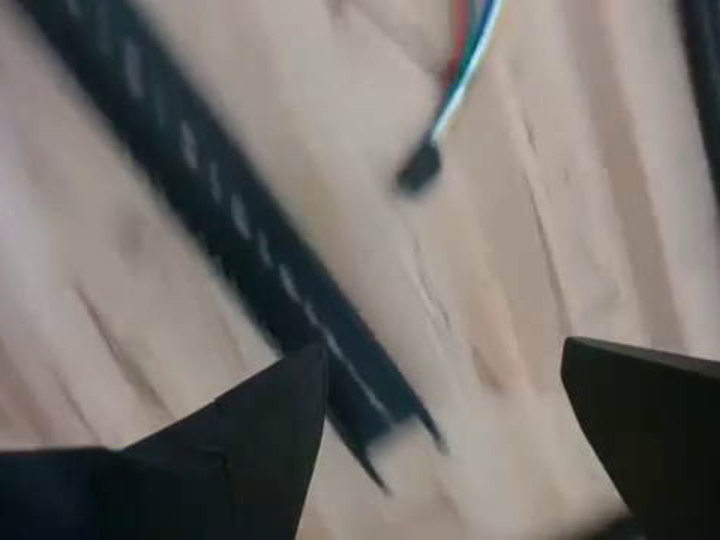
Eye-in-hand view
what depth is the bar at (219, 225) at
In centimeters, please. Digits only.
30.5
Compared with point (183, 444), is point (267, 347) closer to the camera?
nope
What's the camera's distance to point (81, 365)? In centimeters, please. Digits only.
31.0
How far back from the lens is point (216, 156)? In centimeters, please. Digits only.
29.8
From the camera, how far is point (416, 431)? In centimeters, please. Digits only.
34.3
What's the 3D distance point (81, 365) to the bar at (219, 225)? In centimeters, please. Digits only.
12.0
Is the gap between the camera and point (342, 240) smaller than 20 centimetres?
nope
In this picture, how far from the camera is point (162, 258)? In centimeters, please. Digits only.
30.5
